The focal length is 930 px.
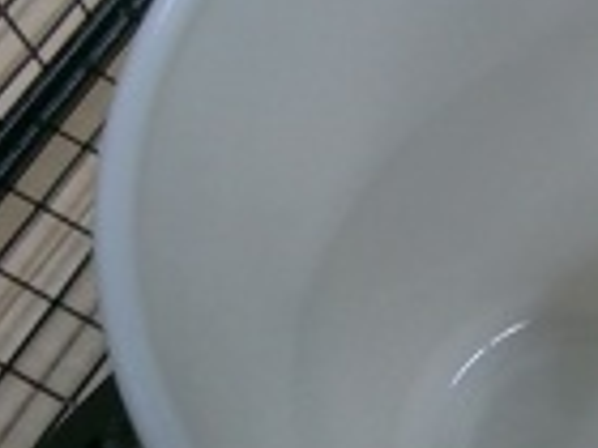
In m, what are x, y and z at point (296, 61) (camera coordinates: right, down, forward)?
(0.000, -0.011, 0.068)

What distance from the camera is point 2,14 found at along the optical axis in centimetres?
17.3

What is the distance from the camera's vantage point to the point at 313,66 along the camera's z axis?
6.9 centimetres

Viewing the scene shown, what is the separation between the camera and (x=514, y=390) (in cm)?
13.9

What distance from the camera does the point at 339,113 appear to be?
7.4 centimetres

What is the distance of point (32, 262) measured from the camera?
18.0cm

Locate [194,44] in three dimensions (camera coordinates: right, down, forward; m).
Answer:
(-0.006, -0.011, 0.060)

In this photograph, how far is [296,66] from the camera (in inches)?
2.67

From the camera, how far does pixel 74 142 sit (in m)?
0.19

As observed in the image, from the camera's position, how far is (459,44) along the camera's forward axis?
77 millimetres

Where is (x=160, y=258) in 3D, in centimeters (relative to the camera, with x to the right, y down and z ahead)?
(-0.7, 0.2, 5.6)

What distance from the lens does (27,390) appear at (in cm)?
17.2
